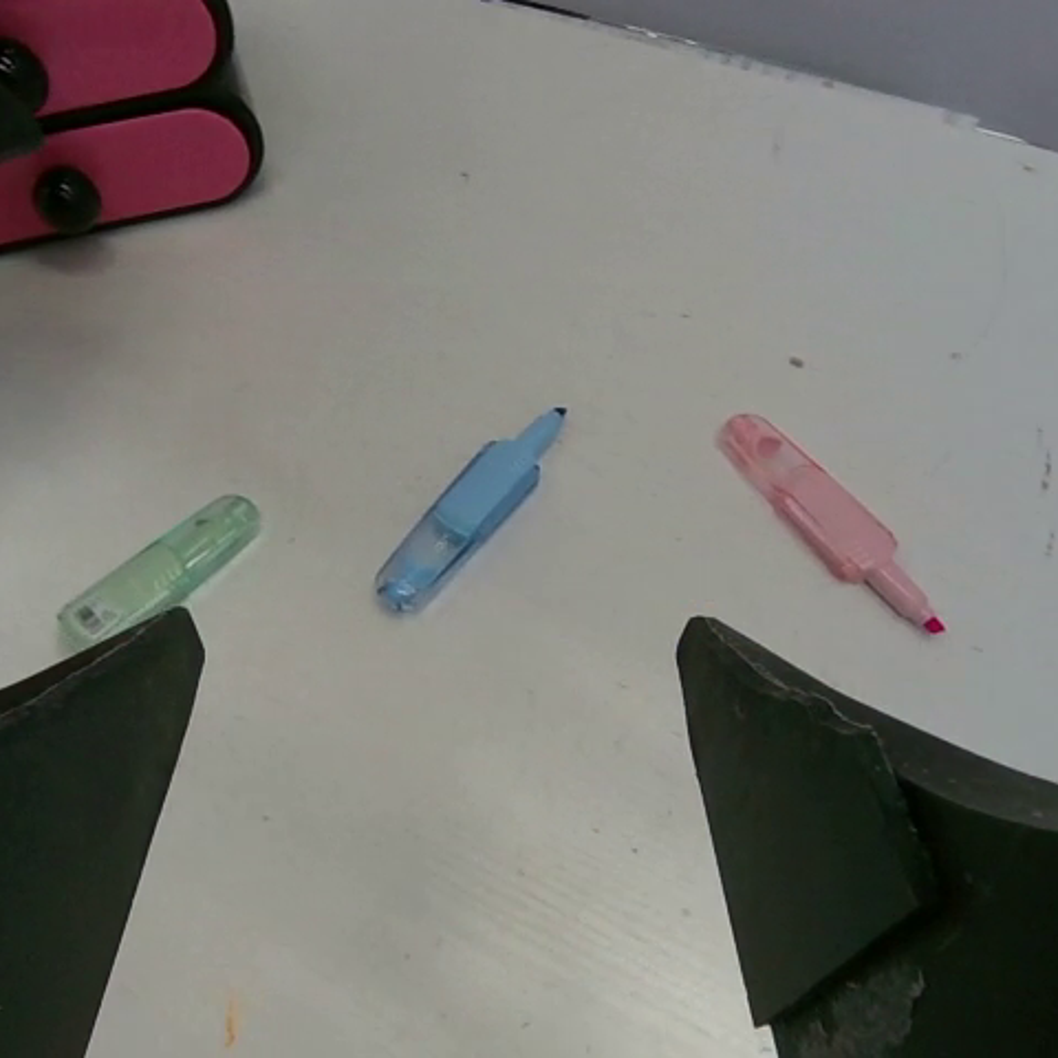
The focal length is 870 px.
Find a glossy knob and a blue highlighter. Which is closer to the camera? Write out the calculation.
Glossy knob: pixel (67, 197), depth ≈ 40.7 cm
Blue highlighter: pixel (499, 479), depth ≈ 34.7 cm
Comparison: 34.7 < 40.7
Answer: blue highlighter
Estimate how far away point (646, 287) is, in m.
0.42
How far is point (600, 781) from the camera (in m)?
0.29
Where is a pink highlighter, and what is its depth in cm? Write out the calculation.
Location: (856, 545)
Edges: (729, 420), (939, 631)
Size in pixels = √((939 − 729)² + (631 − 420)²) = 298 px
True size ≈ 11.6 cm
Depth = focal length × true size ÷ size in pixels = 870 × 11.6 ÷ 298 = 33.9 cm
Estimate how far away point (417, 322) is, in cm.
41.2
